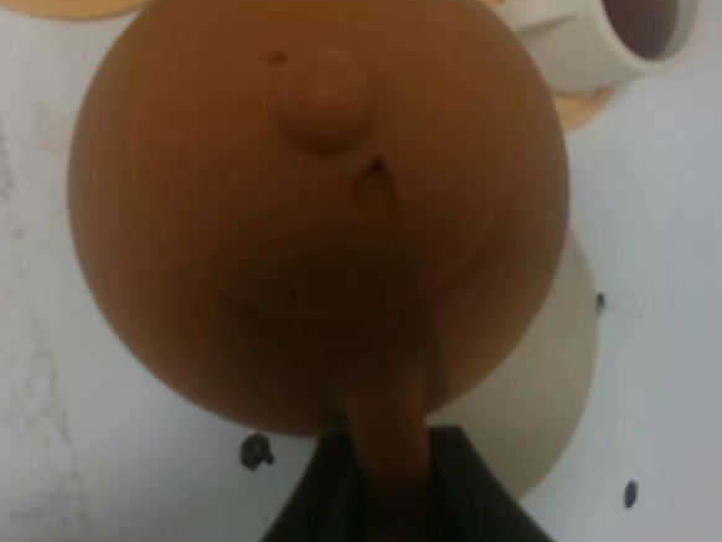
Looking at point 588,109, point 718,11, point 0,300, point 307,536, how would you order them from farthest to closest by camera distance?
1. point 718,11
2. point 588,109
3. point 0,300
4. point 307,536

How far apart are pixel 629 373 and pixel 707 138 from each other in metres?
0.104

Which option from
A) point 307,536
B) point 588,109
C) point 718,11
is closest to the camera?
point 307,536

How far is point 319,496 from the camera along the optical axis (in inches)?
3.70

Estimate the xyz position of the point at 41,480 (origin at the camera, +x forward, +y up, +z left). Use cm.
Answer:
(17.5, -4.8, 7.3)

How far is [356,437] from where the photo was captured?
0.106m

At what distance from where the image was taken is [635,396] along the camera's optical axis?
0.291 m

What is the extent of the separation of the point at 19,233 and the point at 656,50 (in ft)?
0.619

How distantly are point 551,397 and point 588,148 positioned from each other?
3.53 inches

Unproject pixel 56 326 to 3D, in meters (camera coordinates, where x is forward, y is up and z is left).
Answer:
(0.176, -0.013, 0.070)

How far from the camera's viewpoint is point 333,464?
0.336ft

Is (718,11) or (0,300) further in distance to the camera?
(718,11)

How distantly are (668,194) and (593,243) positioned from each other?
4.7 centimetres

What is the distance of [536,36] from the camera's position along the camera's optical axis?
22.5 cm

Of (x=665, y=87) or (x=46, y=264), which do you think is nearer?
(x=46, y=264)

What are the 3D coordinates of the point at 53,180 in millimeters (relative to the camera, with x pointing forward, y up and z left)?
(174, 21, 70)

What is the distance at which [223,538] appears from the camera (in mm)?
201

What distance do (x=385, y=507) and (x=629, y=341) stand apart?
0.212 meters

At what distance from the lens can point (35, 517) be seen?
175 mm

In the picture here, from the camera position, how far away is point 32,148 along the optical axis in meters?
0.172

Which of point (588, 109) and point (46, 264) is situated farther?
point (588, 109)

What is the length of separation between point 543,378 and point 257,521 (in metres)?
0.104

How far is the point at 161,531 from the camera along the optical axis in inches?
7.53
